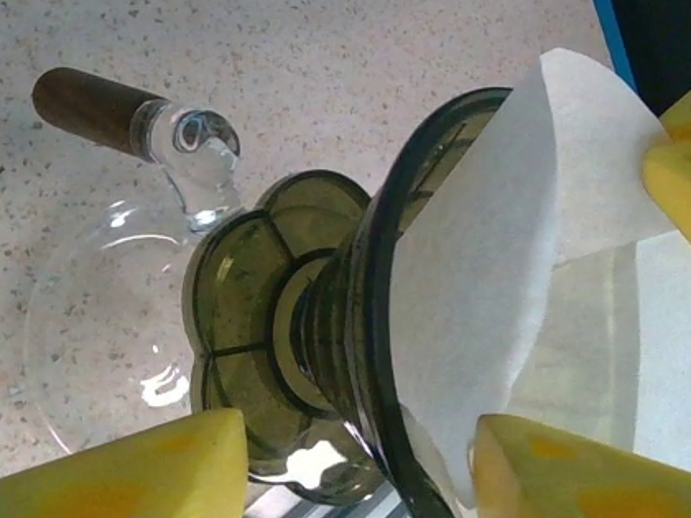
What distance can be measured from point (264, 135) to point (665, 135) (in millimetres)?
215

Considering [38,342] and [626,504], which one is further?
[38,342]

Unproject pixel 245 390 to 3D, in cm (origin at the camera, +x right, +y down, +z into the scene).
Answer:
(-2.5, 3.3, 16.7)

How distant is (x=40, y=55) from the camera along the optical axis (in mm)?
254

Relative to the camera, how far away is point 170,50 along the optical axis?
293mm

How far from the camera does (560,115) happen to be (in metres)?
0.119

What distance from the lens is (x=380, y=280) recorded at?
10.7cm

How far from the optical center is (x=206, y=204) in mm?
186

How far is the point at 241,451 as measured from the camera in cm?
9.3

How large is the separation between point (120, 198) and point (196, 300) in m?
0.128

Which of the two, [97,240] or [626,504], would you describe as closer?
[626,504]

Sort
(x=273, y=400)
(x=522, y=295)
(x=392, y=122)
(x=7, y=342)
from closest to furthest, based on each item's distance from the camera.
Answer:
(x=522, y=295), (x=273, y=400), (x=7, y=342), (x=392, y=122)

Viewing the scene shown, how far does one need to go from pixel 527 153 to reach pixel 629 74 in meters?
0.636

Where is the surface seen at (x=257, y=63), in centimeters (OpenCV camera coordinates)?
(-4.6, -10.2, 32.7)

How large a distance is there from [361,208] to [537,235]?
0.099 m

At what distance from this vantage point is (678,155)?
5.58 inches

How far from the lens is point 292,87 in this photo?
0.340 metres

